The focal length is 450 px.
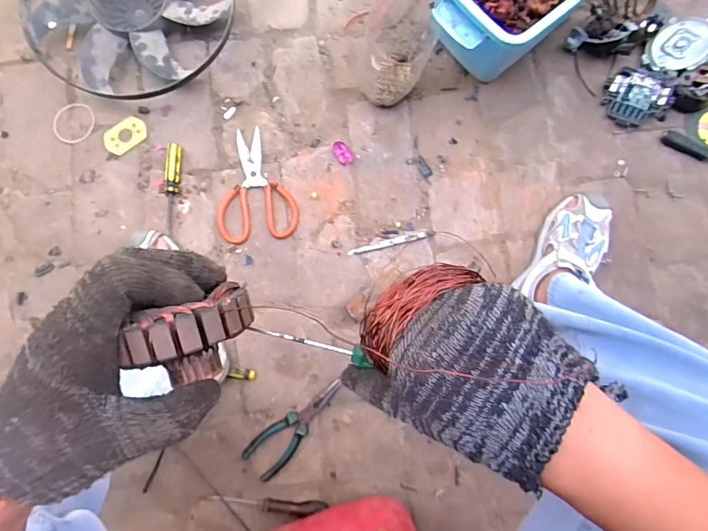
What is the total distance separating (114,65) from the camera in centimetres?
76.6

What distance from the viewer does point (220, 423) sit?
73.0cm

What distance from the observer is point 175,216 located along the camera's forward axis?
0.758 meters

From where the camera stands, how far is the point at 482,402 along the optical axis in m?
0.205

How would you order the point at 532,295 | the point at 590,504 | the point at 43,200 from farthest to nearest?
1. the point at 43,200
2. the point at 532,295
3. the point at 590,504

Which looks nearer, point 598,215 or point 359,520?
point 359,520

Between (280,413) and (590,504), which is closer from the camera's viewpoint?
(590,504)

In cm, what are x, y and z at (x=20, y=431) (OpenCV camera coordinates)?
(-15.5, 7.7, 21.1)

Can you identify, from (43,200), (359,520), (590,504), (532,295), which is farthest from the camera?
(43,200)

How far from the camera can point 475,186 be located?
0.769 metres

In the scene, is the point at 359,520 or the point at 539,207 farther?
the point at 539,207

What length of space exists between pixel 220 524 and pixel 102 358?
1.981 ft

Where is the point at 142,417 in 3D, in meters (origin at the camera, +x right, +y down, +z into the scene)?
(-0.106, 0.076, 0.226)

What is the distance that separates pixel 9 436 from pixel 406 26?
0.803 metres

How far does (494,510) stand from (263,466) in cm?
36.7

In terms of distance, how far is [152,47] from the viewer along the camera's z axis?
2.444ft

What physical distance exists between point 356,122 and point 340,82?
7.5cm

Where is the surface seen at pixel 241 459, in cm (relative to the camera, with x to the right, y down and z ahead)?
(-17.9, 30.8, 72.1)

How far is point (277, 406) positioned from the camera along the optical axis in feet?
2.390

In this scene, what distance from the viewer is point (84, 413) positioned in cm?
21.7

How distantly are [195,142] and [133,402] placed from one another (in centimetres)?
63.0

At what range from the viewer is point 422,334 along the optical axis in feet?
0.696

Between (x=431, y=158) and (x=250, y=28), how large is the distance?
395 millimetres
